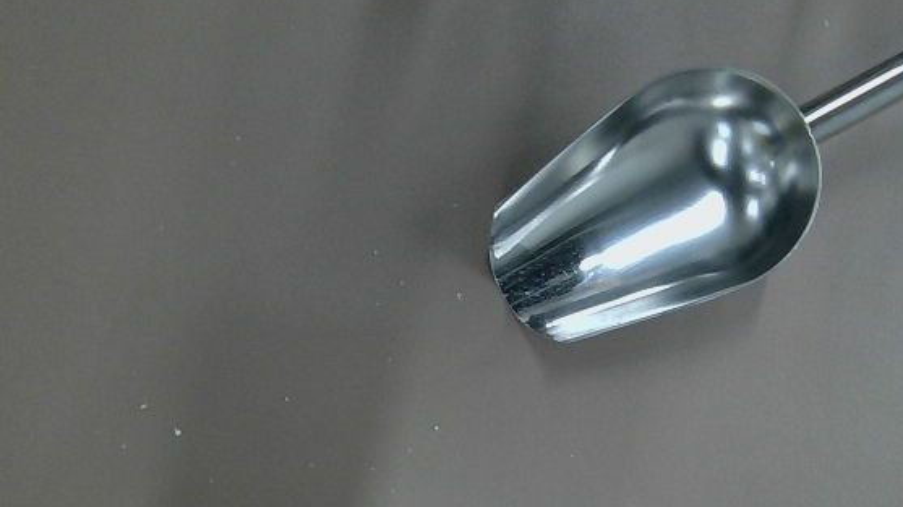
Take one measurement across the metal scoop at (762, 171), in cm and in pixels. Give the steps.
Actual span: about 8.7 cm
Edge pixels: (687, 71), (806, 229)
Span in pixels = sqrt((806 - 687)^2 + (229 - 71)^2) = 198 px
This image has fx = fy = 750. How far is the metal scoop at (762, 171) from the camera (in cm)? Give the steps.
Depth = focal length * actual span / span in pixels = 750 * 8.7 / 198 = 33.0 cm
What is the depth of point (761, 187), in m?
0.338
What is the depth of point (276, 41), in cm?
35.3
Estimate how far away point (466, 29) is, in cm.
35.9
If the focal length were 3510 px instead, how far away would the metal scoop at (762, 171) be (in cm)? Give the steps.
Depth = focal length * actual span / span in pixels = 3510 * 8.7 / 198 = 154.2 cm
